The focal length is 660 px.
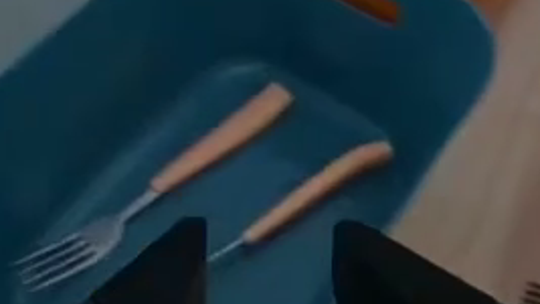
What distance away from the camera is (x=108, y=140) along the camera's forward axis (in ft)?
1.270

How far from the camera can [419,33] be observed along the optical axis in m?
0.368

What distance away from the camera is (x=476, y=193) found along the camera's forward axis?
1.375 ft

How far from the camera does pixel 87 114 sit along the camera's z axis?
0.359m

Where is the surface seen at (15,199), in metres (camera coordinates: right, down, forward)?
(-0.135, 0.025, 0.337)

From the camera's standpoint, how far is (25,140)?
12.79 inches

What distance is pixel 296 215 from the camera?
0.387m

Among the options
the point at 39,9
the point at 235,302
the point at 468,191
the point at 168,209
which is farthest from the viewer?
the point at 39,9

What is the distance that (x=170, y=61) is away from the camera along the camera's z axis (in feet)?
1.333

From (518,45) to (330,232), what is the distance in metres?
0.217

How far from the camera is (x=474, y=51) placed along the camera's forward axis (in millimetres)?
341

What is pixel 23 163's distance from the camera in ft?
1.084

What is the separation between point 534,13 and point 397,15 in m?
0.194

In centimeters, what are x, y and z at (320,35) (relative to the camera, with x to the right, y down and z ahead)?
(3.1, -7.3, 41.3)

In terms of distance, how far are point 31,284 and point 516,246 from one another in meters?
0.282

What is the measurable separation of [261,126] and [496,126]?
159 mm

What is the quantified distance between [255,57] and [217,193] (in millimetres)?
103

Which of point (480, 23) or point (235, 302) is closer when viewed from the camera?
point (480, 23)

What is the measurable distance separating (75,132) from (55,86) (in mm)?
39

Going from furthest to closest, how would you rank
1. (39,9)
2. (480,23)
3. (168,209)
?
(39,9)
(168,209)
(480,23)

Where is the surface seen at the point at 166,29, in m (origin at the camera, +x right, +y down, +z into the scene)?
(-0.062, -0.073, 0.387)

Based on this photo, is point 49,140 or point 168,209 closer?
point 49,140

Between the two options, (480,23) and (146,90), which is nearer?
(480,23)
